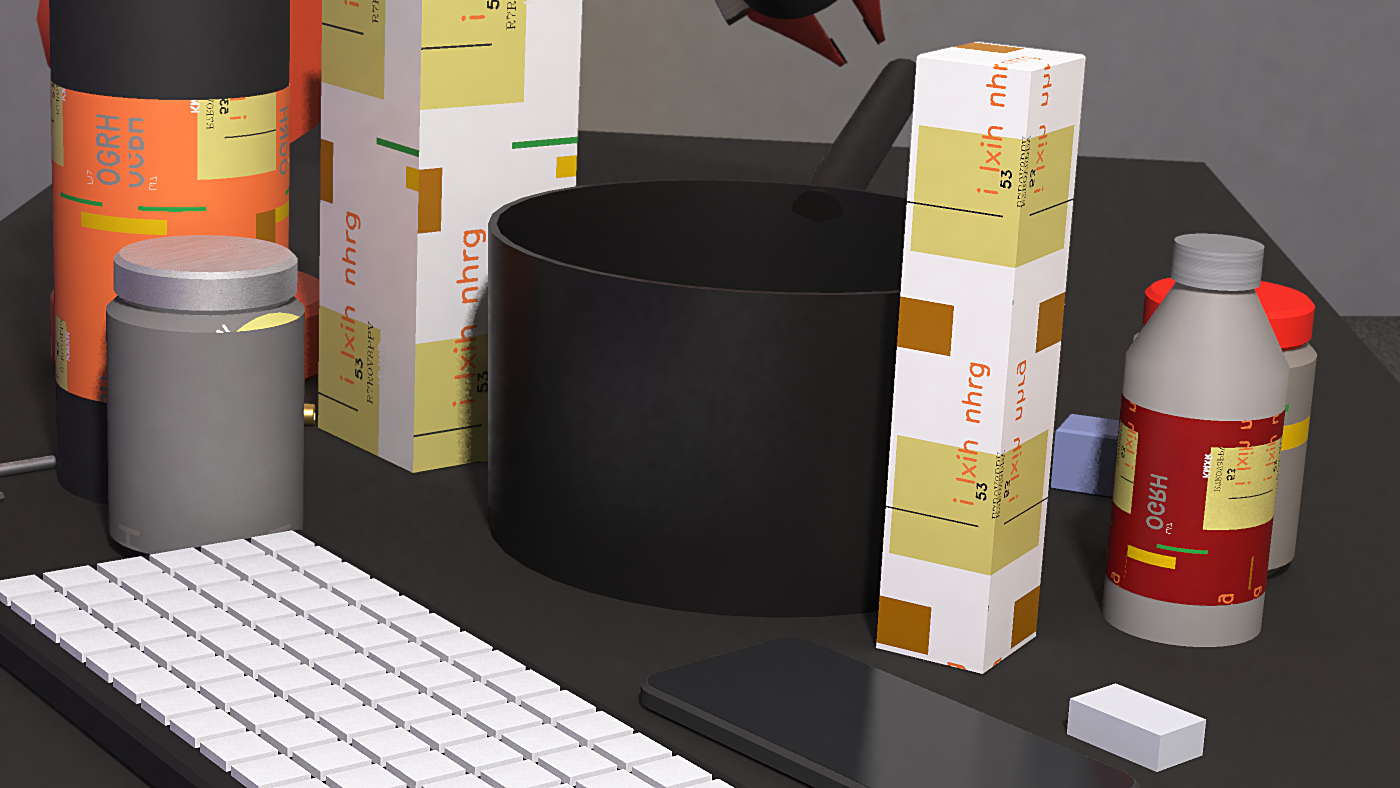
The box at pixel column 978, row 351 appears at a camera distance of 84.5 centimeters.
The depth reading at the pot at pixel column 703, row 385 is 89.1 centimeters.
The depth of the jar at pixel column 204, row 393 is 91.0 centimeters.
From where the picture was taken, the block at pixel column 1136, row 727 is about 80.3 centimeters away.
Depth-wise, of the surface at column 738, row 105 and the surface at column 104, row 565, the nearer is the surface at column 104, row 565.
